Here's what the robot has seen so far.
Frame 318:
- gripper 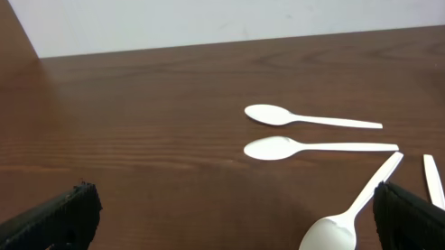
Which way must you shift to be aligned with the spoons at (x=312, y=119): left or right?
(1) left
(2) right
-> (2)
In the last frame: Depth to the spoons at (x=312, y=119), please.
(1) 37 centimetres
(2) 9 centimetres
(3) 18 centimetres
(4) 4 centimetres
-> (1)
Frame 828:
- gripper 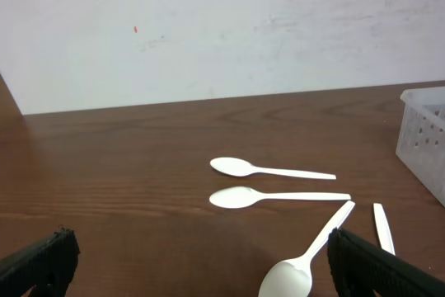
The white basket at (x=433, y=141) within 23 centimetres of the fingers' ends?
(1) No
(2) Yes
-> (1)
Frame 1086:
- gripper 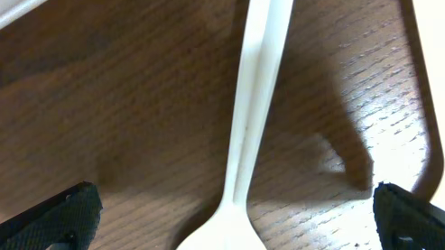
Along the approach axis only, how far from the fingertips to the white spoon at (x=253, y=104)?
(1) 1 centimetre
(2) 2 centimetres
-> (1)
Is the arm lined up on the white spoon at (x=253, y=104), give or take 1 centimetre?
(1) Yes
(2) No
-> (2)
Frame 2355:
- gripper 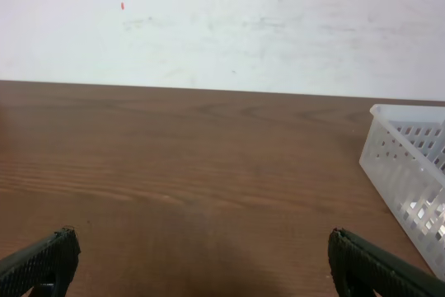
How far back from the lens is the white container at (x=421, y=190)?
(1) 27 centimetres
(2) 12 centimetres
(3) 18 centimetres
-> (1)
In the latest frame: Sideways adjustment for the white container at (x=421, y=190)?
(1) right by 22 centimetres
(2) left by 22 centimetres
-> (1)
